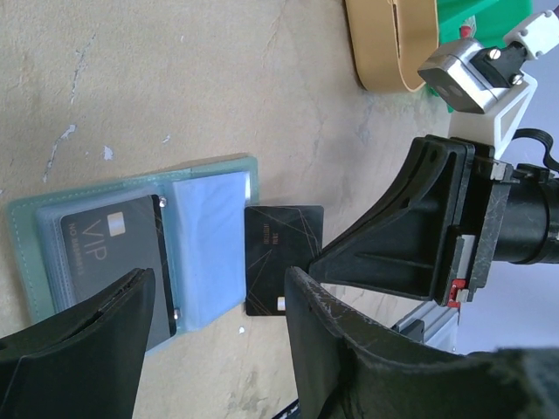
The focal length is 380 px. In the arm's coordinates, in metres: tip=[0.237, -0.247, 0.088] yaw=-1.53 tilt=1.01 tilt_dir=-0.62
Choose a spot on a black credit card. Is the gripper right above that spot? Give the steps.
Black credit card: at (113, 233)
Where the gripper would land: (134, 252)
Offset right in the picture ≈ -0.012 m
Offset up in the picture ≈ 0.010 m
Picture right, in the arm's axes = (cos(yaw), sin(yaw)) = (cos(-1.53), sin(-1.53)) = (0.041, -0.999)
Picture up, in the arm's axes = (-sin(yaw), cos(yaw)) = (0.999, 0.041)
Move = offset right × picture right + offset up × picture up = -0.012 × (0.041, -0.999) + 0.010 × (0.999, 0.041) = (0.009, 0.012) m
Target = tip + move = (0.237, -0.247) + (0.009, 0.012) = (0.246, -0.235) m
Distance to move = √(0.009² + 0.012²) = 0.015 m
Lined up (within 0.02 m)? 0.015 < 0.02, so yes
